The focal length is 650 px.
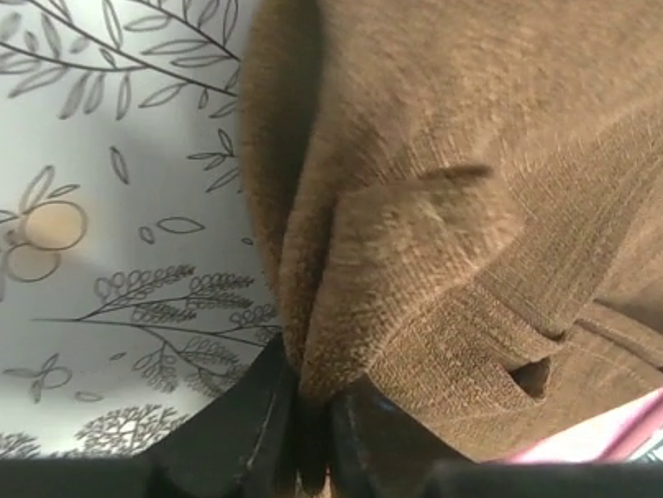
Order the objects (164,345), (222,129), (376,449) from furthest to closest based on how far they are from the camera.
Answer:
(164,345), (222,129), (376,449)

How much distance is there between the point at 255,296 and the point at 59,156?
0.057 m

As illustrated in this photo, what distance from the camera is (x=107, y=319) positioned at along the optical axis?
0.392 feet

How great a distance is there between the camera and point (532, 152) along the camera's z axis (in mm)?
151

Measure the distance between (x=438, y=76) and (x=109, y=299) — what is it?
7.1 centimetres

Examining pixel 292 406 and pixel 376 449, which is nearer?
pixel 376 449

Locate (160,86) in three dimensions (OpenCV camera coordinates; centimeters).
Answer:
(-2.5, -2.4, 9.5)

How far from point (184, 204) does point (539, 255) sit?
0.120 metres

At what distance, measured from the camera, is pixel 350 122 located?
0.105 m

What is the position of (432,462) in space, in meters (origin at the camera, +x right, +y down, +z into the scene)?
(0.012, 0.026, 0.077)

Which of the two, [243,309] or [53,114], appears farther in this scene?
[243,309]

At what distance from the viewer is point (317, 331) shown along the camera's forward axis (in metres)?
0.116

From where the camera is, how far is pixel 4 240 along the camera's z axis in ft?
0.317

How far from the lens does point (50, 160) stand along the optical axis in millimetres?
93

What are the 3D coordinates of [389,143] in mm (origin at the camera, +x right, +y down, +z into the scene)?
(10, -18, 110)

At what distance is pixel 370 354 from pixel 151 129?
5.5 cm

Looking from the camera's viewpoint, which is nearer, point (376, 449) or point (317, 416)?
point (376, 449)

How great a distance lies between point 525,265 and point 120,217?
0.421 ft

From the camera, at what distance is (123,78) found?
91mm

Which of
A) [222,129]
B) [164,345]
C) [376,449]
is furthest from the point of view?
[164,345]

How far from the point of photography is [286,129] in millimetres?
109

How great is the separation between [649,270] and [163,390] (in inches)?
8.33

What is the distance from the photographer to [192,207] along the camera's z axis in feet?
0.372
